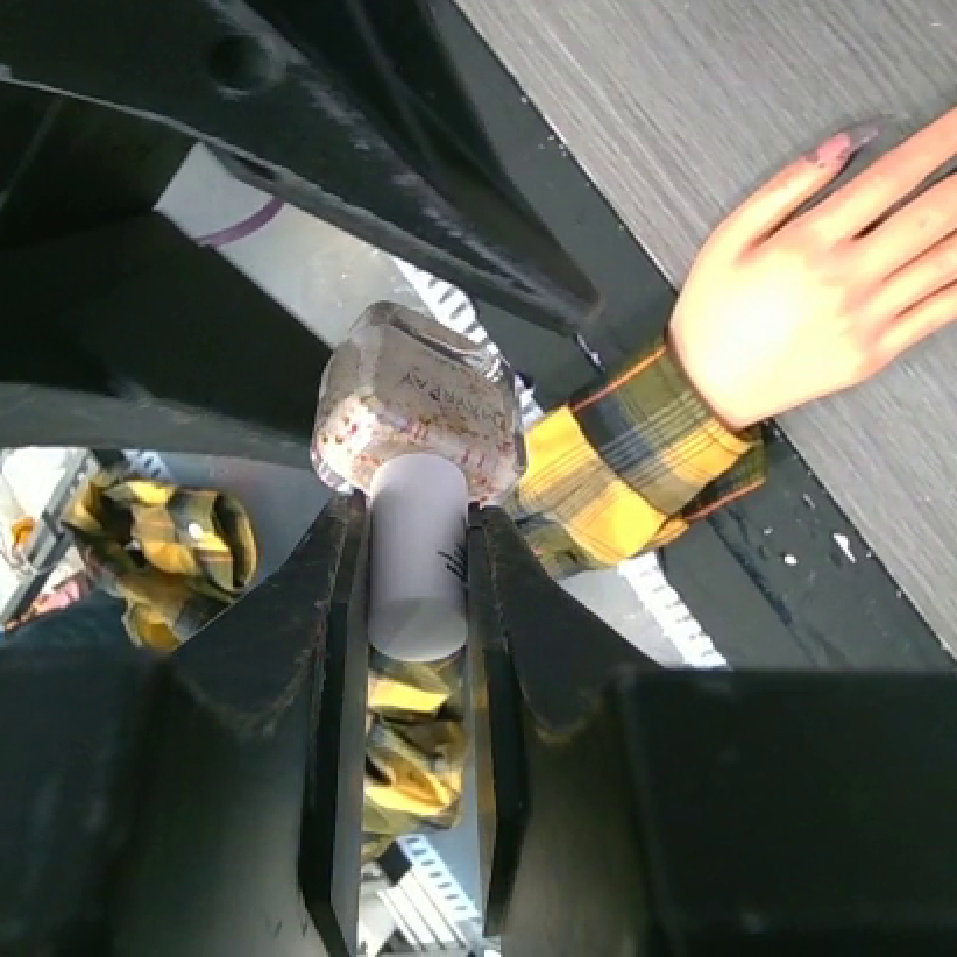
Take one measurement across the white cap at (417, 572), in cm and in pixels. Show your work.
True size ≈ 3.3 cm
Endpoints: (417, 455), (417, 660)
Apparent size = 660 − 455 = 205 px
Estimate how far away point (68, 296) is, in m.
0.153
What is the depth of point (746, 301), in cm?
37.0
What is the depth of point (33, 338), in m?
0.141
